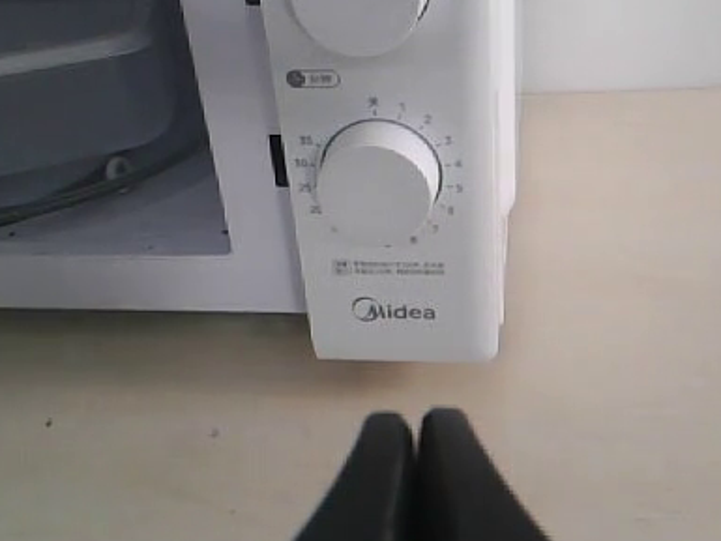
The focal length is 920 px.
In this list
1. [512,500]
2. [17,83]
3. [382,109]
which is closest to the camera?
[512,500]

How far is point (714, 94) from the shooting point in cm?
62.4

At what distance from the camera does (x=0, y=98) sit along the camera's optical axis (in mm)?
463

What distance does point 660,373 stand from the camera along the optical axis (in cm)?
39.3

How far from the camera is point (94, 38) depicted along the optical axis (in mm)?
464

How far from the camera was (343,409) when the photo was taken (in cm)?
39.6

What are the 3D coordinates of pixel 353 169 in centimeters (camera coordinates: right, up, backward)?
(-0.3, 3.7, -33.2)

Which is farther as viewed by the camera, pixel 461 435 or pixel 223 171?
pixel 223 171

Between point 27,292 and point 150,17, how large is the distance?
0.493ft

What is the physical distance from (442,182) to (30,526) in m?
0.20

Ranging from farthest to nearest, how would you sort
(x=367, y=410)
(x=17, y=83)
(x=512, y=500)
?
1. (x=17, y=83)
2. (x=367, y=410)
3. (x=512, y=500)

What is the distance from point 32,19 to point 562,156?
31.5 cm

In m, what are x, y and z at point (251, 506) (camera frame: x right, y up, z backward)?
(-0.040, -0.089, -0.356)

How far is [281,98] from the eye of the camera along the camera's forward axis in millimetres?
336

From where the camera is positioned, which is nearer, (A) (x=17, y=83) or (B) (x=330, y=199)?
(B) (x=330, y=199)

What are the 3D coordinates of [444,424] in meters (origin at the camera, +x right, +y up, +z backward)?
(0.010, -0.019, -0.113)

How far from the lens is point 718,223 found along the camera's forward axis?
0.49m

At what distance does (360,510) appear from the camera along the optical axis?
9.1 cm

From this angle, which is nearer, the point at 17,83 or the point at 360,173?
the point at 360,173

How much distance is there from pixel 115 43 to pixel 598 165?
0.29 meters

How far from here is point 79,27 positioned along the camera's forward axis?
483 mm

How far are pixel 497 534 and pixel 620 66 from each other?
1.946ft

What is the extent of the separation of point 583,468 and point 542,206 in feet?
0.66
